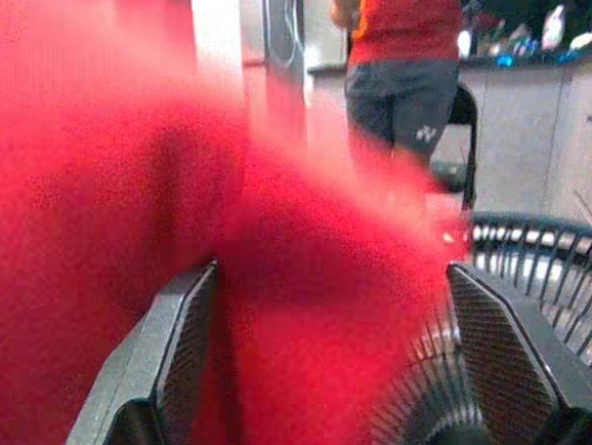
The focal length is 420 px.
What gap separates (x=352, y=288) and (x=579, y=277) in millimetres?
237

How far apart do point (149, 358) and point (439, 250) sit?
0.075 m

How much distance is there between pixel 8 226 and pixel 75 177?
0.66 inches

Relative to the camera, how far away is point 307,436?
0.393 ft

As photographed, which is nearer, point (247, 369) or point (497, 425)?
point (497, 425)

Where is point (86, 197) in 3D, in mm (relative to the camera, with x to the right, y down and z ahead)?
(-49, -6, 96)

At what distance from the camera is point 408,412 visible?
0.300m

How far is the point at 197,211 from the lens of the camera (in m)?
0.107

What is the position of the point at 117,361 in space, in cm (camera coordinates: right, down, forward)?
(-3.1, 2.4, 7.2)

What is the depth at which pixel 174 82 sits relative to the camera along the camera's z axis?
100 millimetres

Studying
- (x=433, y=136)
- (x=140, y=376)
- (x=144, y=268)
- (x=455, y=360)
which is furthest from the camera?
(x=433, y=136)

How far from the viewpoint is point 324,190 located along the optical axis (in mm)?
109

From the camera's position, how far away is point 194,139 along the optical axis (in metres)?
0.102

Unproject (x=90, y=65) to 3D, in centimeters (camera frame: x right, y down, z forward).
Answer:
(-4.8, -3.7, 9.6)

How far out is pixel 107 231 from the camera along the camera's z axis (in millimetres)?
92

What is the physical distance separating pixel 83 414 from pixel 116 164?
55mm

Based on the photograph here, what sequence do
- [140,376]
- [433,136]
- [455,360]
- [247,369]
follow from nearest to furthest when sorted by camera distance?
[140,376]
[247,369]
[455,360]
[433,136]

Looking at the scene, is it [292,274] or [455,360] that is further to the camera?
[455,360]

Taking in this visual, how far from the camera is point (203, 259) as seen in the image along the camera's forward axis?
11.2 centimetres

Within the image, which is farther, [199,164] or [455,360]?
[455,360]

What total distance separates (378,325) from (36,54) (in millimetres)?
108

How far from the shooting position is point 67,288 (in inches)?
3.59

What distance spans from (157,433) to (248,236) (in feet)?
0.179
